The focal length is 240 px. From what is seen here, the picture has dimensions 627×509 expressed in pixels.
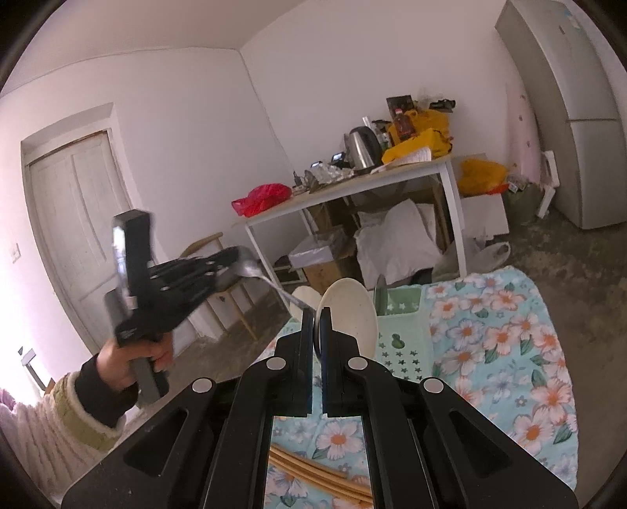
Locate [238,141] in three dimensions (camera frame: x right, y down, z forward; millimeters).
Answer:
(-772, -1081, 1980)

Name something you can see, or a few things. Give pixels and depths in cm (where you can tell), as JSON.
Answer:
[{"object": "metal spoon", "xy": [270, 282]}, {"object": "cream plate", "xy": [351, 313], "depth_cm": 13.6}]

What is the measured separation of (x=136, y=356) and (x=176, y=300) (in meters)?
0.074

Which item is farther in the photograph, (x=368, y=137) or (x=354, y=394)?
(x=368, y=137)

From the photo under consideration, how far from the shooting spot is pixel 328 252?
135.2 cm

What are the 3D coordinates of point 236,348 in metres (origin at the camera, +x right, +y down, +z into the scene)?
(-0.551, 0.600, 1.442)

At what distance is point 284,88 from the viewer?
2.019 meters

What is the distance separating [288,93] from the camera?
80.18 inches

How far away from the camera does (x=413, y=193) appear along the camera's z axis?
66.16 inches

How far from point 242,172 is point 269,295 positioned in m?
1.120

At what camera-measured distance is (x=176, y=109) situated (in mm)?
1463

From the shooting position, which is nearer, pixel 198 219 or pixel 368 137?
pixel 368 137

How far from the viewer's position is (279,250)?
7.371 feet

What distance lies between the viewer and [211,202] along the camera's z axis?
1737mm

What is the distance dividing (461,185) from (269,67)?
7.348 ft

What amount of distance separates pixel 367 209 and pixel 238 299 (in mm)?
1267

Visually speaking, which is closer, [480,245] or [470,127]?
[480,245]

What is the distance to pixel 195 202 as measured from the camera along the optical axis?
162.3 cm
